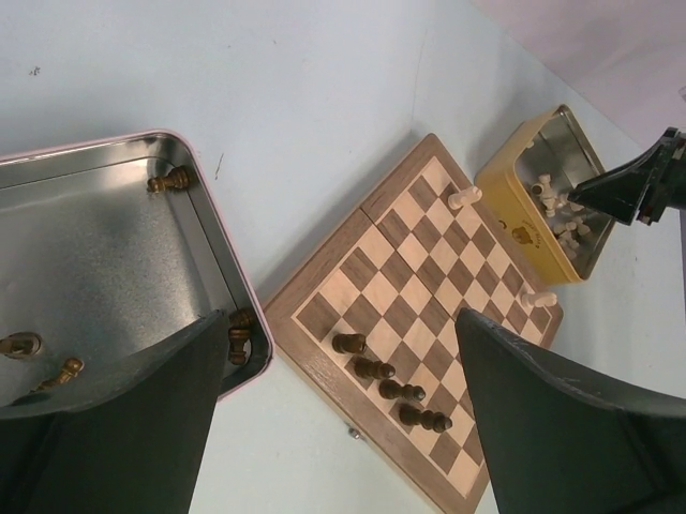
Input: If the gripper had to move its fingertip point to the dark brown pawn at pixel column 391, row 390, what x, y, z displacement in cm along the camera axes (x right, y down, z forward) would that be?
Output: (4.0, 9.3, 20.7)
